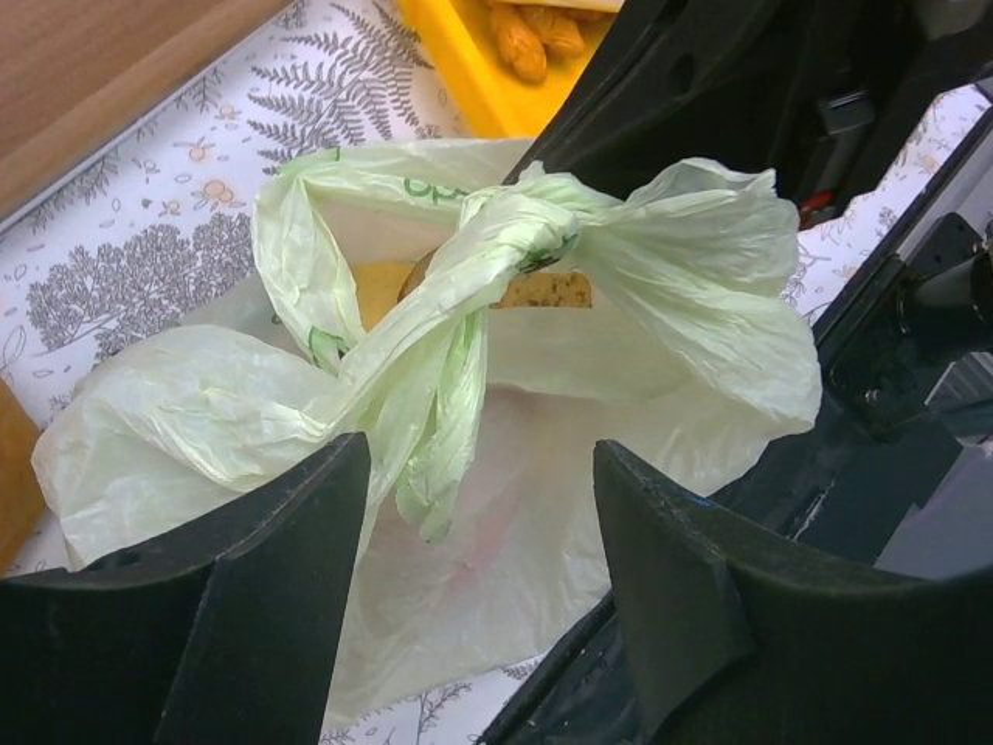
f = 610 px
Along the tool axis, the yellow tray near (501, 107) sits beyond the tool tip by 9.9 in.
